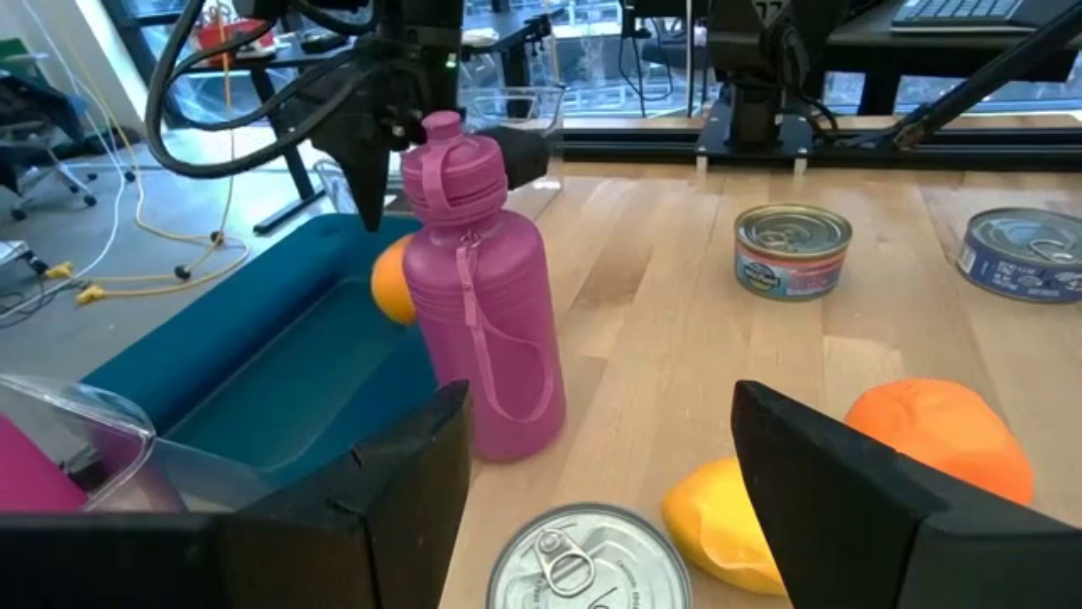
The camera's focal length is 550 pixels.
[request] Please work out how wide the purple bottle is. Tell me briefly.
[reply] That'd be about 69mm.
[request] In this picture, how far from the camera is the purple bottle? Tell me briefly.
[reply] Depth: 255mm.
